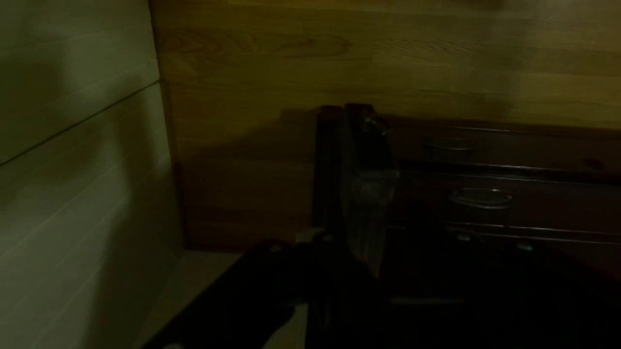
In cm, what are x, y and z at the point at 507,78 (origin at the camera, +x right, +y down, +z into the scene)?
(48.1, -24.5, 88.2)

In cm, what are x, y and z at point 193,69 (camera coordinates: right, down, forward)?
(-30.5, -27.7, 91.3)

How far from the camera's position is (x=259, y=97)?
94.0 cm

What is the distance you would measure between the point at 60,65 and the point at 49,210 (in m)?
0.233

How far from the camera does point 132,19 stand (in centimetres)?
77.1

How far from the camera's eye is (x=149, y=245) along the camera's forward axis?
36.63 inches

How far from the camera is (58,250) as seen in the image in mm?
599

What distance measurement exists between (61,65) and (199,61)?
0.367 m

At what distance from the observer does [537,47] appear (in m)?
0.846

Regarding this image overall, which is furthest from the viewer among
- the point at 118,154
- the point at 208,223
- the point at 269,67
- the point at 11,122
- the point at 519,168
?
the point at 208,223

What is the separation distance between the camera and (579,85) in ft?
2.890

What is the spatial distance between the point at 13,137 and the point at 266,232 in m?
0.749

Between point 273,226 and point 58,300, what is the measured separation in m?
0.616

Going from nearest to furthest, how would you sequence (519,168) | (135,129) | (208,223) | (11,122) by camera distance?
1. (11,122)
2. (519,168)
3. (135,129)
4. (208,223)

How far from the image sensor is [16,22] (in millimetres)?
486

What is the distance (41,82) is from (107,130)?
18.2 centimetres

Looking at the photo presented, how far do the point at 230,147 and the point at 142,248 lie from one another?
1.142ft

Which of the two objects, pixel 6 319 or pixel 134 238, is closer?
pixel 6 319

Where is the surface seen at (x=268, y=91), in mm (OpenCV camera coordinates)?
(-117, -224, 930)

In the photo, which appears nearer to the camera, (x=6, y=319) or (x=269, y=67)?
(x=6, y=319)

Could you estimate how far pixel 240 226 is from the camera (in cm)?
114.6

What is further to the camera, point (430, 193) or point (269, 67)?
point (269, 67)

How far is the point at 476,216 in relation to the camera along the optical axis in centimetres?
49.7
